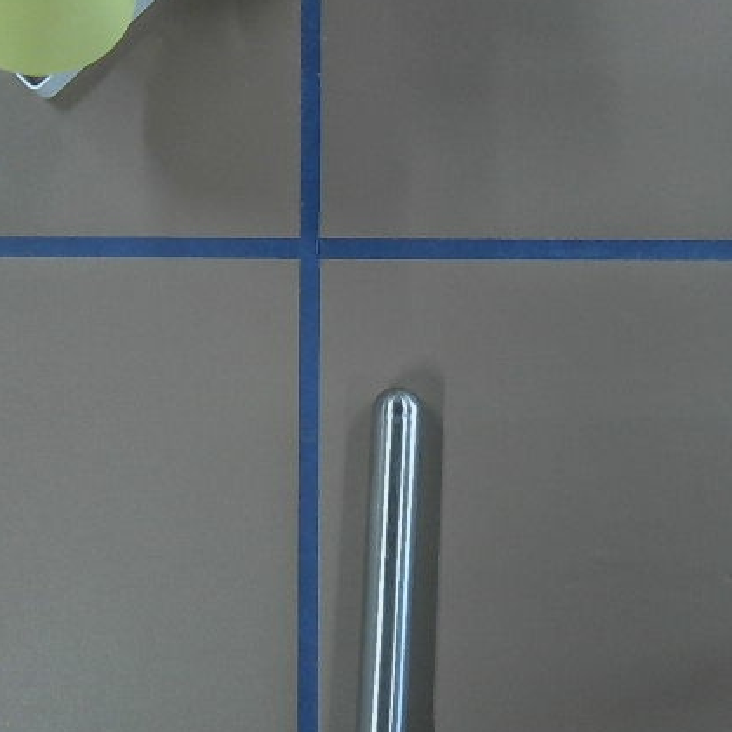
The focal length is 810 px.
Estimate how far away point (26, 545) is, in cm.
39.5
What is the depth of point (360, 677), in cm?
38.1
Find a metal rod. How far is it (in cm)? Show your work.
Pixel: (390, 539)
Edges: (366, 576), (413, 578)
Span in the image = √((413 − 366)² + (578 − 576)²) = 47 px
Physical span ≈ 2.2 cm
Depth = focal length × physical span ÷ span in the image = 810 × 2.2 ÷ 47 = 37.9 cm
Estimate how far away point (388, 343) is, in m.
0.392
